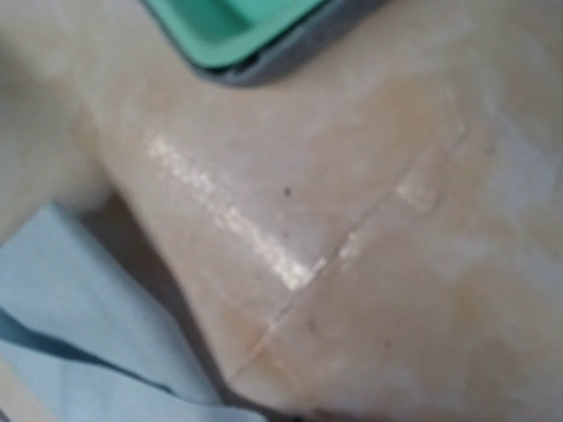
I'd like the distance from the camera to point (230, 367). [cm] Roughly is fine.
approximately 10cm
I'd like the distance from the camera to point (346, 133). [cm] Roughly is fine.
approximately 8cm
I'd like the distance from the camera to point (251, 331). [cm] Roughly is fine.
approximately 9cm
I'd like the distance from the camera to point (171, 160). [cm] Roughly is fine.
approximately 9cm
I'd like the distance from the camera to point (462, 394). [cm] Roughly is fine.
approximately 8cm
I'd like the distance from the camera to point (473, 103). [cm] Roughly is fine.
approximately 7cm
